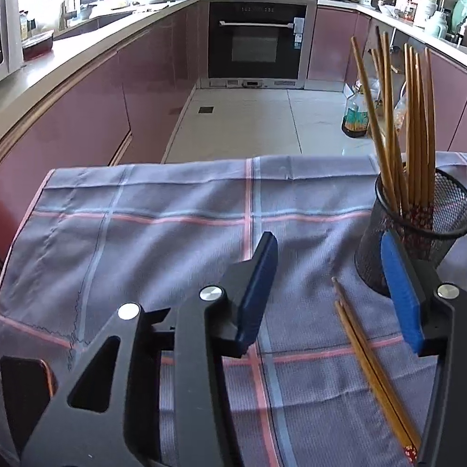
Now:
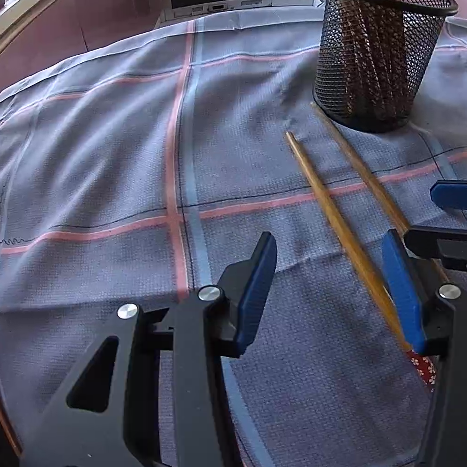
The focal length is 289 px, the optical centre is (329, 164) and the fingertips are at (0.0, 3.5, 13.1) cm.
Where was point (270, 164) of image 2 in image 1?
[323, 324]
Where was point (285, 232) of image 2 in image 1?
[332, 374]
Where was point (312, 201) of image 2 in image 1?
[351, 353]
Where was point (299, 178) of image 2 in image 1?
[343, 336]
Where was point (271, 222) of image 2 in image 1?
[323, 367]
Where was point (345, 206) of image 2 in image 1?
[373, 356]
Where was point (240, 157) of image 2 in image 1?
[300, 316]
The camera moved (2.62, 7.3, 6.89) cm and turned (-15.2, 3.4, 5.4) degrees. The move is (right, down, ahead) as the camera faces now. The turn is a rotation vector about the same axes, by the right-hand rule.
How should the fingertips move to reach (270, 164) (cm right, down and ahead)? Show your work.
Match in image 1: (323, 324)
Lens distortion: too large to triangulate
Estimated depth ~ 16.9 cm
Right of the camera = (x - centre x) * depth / focal length = (270 - 329) * 16.9 / 289 = -3.5 cm
Down from the camera = (y - centre y) * depth / focal length = (164 - 164) * 16.9 / 289 = 0.0 cm
From the fingertips = (right, down, depth) - fingertips = (-3.5, 0.0, 16.9) - (0.0, 3.5, 13.1) = (-3.5, -3.5, 3.8) cm
Between the fingers? no
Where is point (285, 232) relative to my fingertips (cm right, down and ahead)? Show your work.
Match in image 1: (332, 374)
Lens distortion: too large to triangulate
Estimated depth ~ 14.3 cm
Right of the camera = (x - centre x) * depth / focal length = (285 - 329) * 14.3 / 289 = -2.2 cm
Down from the camera = (y - centre y) * depth / focal length = (232 - 164) * 14.3 / 289 = 3.4 cm
From the fingertips = (right, down, depth) - fingertips = (-2.2, 3.4, 14.3) - (0.0, 3.5, 13.1) = (-2.2, -0.1, 1.2) cm
Between the fingers? maybe
